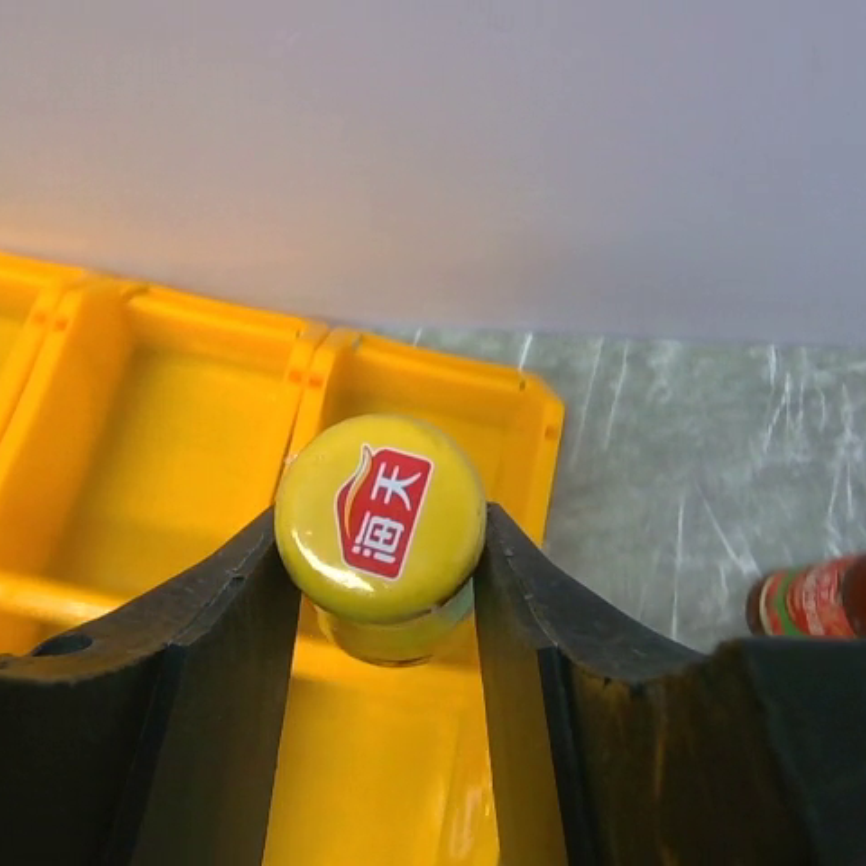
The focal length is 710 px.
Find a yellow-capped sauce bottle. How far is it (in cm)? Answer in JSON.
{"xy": [381, 504], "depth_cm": 11.2}
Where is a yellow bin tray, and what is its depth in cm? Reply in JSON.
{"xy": [51, 433], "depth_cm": 33.0}
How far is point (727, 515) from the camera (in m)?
0.42
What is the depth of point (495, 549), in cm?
11.4
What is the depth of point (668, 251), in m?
0.37
